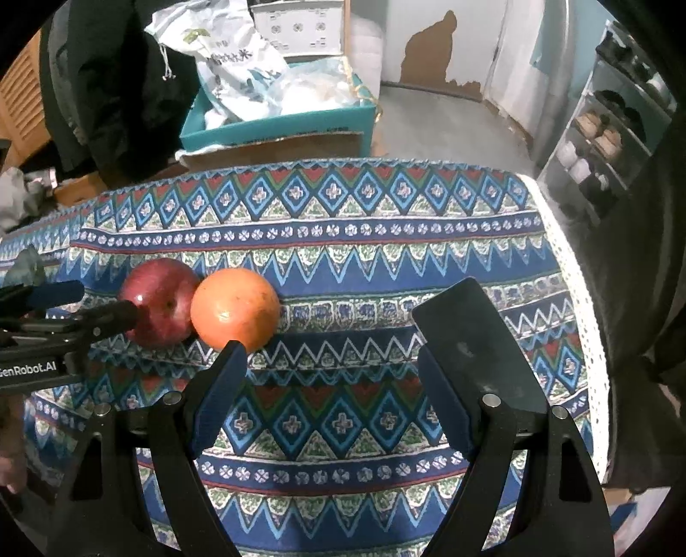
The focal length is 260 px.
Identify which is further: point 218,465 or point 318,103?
point 318,103

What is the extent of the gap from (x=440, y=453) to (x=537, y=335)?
0.437ft

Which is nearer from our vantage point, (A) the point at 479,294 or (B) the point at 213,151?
(A) the point at 479,294

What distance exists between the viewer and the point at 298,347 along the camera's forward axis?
0.20 m

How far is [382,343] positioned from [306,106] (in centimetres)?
41.4

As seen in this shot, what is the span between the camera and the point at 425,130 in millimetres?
989

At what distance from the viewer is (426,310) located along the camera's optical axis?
0.20 m

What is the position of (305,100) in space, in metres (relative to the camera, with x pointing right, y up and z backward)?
(-0.048, 0.316, -0.397)

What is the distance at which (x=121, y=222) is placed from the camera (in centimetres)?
23.7

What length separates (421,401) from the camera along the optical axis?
0.574 ft

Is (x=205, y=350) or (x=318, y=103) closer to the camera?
(x=205, y=350)

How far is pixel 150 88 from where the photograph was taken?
37.8cm

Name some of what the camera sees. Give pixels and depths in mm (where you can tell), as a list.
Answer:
- shoe rack (609, 137)
- orange (235, 307): 160 mm
- apple (161, 302): 154 mm

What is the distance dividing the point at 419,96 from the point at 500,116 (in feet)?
1.71

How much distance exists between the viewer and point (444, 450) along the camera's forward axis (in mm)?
152

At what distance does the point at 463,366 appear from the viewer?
0.18m

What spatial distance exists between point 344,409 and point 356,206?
0.18 metres

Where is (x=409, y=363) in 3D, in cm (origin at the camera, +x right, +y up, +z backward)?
(6.0, -6.7, -19.0)
